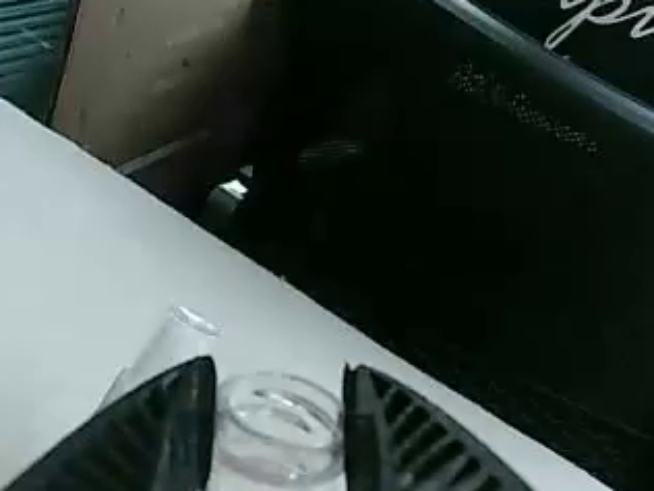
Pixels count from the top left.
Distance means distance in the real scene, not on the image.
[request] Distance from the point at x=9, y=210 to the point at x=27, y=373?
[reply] Roughly 12 centimeters.
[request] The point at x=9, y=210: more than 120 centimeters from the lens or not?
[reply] No.
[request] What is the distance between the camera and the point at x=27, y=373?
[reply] Roughly 45 centimeters.
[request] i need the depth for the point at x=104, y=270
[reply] Roughly 52 centimeters.
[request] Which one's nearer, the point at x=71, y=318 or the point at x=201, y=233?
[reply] The point at x=71, y=318.
